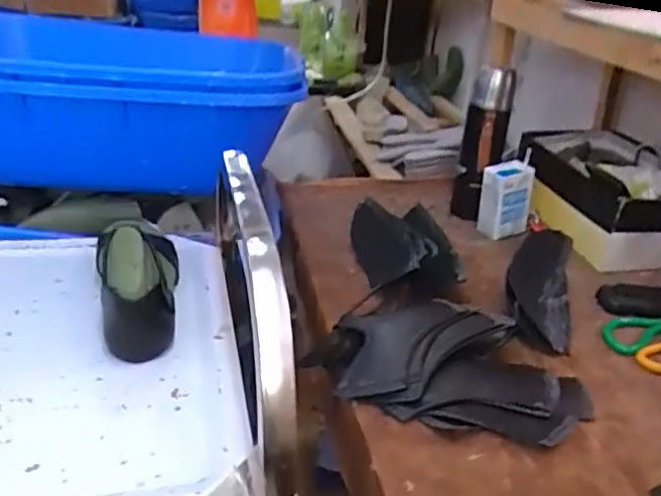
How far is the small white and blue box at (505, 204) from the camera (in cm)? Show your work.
Edges: (510, 161), (499, 239)
Real size ≈ 12.2 cm
Size in pixels = √((510 − 499)² + (239 − 161)²) = 79 px
Focal length ≈ 630 px
Depth = focal length × real size / size in pixels = 630 × 12.2 / 79 = 97.3 cm
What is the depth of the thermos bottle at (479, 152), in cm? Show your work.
Edges: (498, 67), (468, 220)
Real size ≈ 23.6 cm
Size in pixels = √((498 − 468)² + (220 − 67)²) = 156 px
Depth = focal length × real size / size in pixels = 630 × 23.6 / 156 = 95.3 cm
